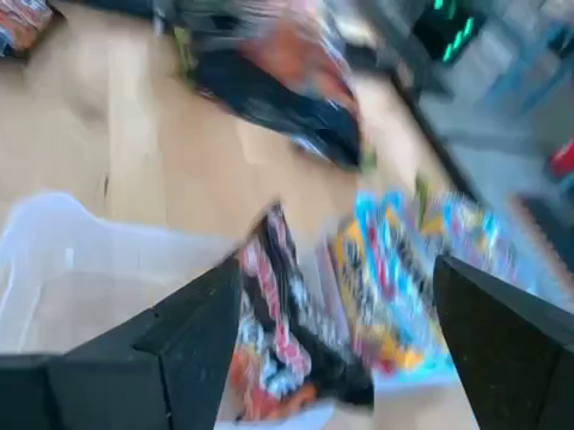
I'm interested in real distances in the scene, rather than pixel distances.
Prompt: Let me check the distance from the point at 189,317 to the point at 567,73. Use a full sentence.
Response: A straight line from the point at 189,317 to the point at 567,73 would be 155.0 inches long.

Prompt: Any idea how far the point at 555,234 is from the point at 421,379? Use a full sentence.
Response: The distance separating the point at 555,234 and the point at 421,379 is roughly 102.0 inches.

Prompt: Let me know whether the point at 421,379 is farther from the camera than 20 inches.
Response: Nope

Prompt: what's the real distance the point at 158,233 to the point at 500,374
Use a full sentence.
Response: The actual distance between the point at 158,233 and the point at 500,374 is close to 12.3 inches.

